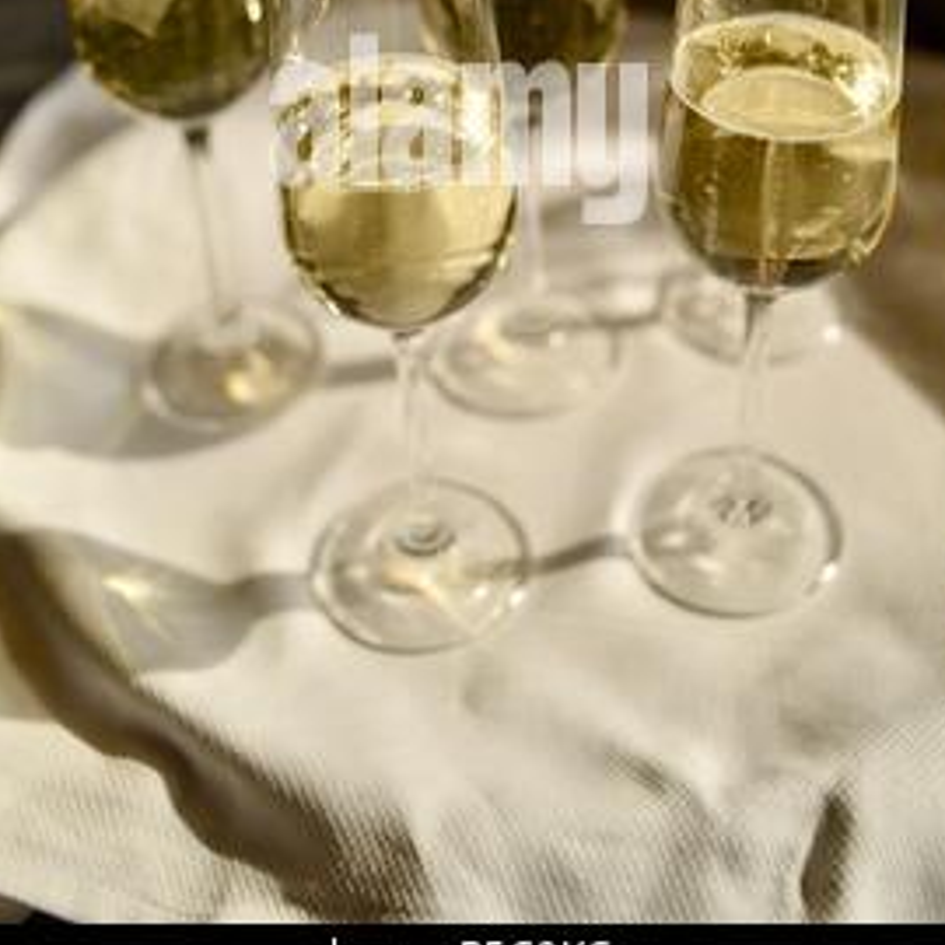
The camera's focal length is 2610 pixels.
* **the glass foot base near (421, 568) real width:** 0.061 m
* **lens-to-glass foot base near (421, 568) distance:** 0.750 m
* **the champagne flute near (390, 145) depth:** 0.680 m
